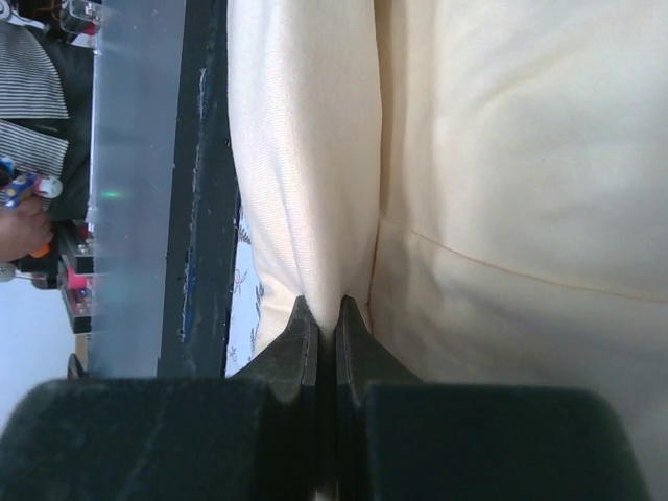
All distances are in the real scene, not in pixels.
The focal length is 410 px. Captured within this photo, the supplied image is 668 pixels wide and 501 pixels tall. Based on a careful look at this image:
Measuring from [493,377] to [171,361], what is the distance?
310 millimetres

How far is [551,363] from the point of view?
106mm

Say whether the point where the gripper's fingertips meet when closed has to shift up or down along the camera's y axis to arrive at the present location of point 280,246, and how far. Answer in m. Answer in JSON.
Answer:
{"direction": "up", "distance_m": 0.022}

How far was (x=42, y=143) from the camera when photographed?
0.77 meters

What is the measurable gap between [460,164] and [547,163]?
0.03 meters

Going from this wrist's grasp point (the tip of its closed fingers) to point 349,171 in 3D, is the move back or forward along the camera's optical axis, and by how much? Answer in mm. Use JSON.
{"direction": "back", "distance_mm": 21}

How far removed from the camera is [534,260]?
0.11m

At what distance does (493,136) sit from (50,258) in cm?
100.0

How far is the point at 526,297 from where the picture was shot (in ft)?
0.36

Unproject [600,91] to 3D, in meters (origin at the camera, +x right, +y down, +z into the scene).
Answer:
(0.065, -0.040, 0.098)

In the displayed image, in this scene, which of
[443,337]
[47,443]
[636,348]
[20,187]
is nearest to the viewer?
[47,443]

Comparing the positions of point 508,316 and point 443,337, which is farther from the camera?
point 443,337

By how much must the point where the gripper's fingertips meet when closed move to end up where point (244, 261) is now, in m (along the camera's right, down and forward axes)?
(-0.053, -0.015, 0.098)

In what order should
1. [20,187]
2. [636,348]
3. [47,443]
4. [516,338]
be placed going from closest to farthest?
[47,443] → [636,348] → [516,338] → [20,187]

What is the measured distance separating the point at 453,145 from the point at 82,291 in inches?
31.82

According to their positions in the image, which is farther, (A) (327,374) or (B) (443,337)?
(B) (443,337)

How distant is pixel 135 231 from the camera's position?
452 millimetres

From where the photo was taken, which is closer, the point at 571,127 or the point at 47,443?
the point at 47,443

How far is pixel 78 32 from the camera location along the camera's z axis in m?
0.76

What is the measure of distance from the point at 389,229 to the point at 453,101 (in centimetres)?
4.8

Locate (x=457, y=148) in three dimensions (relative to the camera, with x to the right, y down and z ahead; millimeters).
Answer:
(40, -34, 132)

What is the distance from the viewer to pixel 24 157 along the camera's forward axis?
0.77 metres

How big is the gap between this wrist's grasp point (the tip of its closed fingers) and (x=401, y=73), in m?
0.09

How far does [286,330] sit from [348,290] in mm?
36

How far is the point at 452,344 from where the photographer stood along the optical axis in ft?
0.43

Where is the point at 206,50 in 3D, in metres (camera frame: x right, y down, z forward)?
(-0.092, -0.146, 0.291)

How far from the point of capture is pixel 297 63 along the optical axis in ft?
0.38
